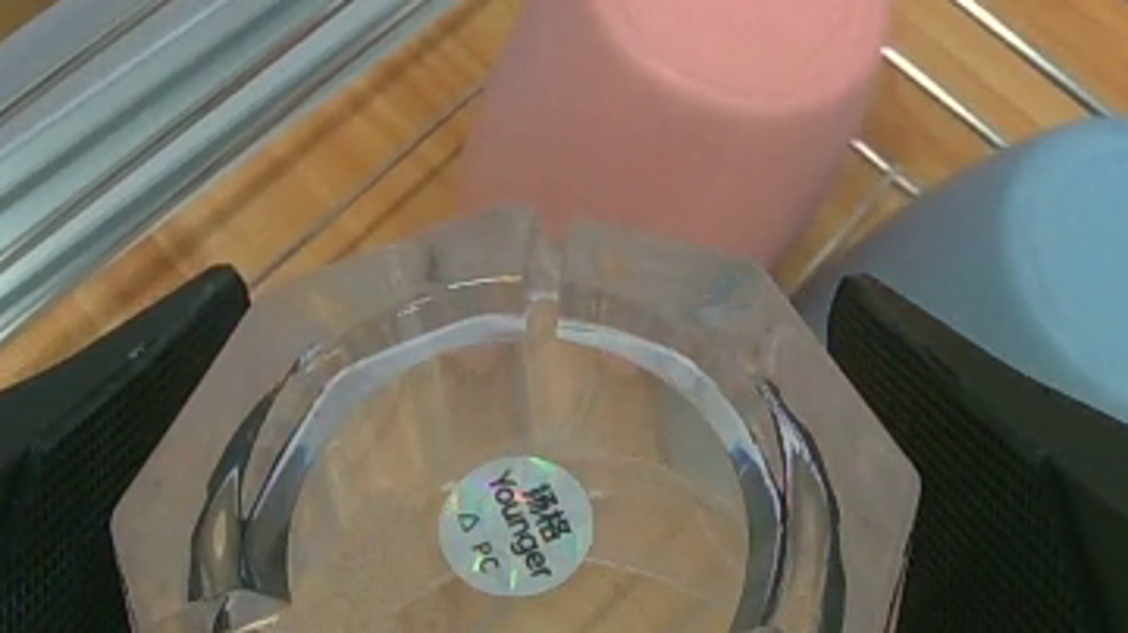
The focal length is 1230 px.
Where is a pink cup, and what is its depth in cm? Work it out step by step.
Pixel: (687, 51)
Edges: (517, 15), (874, 82)
Size in the image = sqrt((874 - 517)**2 + (82 - 15)**2) = 363 px
Real size ~ 6.3 cm
Depth = focal length * real size / size in the image = 1230 * 6.3 / 363 = 21.3 cm
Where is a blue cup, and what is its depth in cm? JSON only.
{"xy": [1123, 286], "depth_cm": 18.2}
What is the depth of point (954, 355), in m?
0.122
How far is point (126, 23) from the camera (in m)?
0.320
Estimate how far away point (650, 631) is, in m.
0.089
